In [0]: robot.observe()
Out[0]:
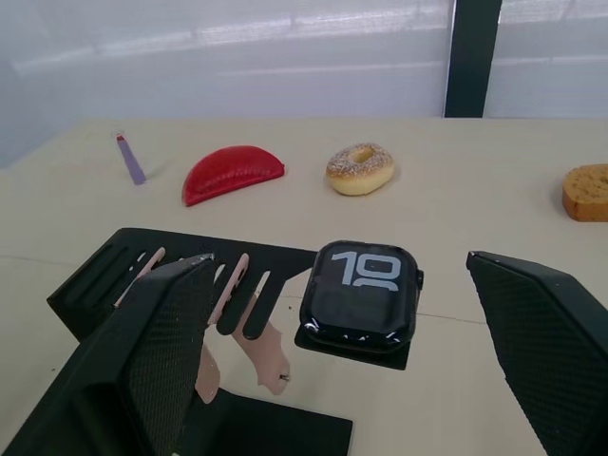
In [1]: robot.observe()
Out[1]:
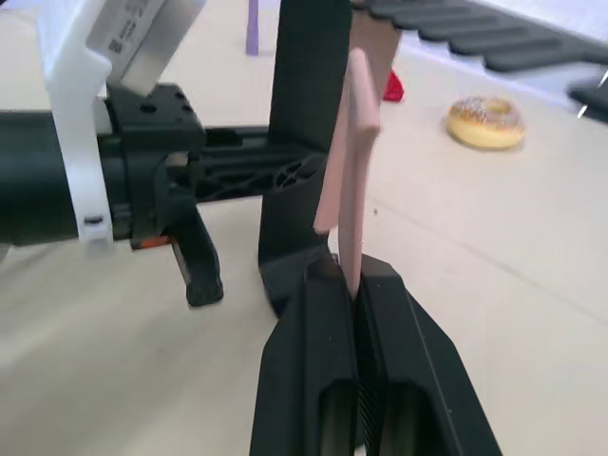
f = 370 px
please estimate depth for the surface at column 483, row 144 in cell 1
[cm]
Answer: Around 40.5 cm.
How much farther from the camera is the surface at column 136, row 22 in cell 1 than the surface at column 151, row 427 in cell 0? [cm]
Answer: 2.9 cm.
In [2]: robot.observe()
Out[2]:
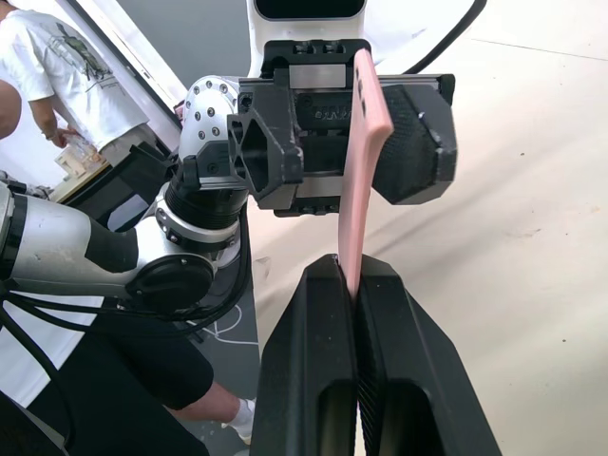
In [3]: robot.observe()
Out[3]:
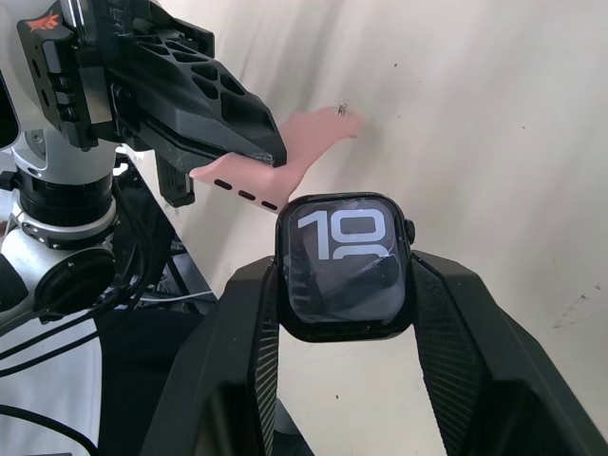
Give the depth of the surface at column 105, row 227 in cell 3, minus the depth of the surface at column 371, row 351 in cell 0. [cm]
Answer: 17.4 cm.
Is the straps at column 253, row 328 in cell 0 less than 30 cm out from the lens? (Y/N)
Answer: Y.
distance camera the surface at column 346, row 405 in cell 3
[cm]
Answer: Around 18.1 cm.
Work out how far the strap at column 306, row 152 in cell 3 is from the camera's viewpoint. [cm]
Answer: Around 11.1 cm.
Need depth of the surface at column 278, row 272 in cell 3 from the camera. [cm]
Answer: Around 9.4 cm.
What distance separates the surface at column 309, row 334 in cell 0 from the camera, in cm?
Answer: Around 10.0 cm.
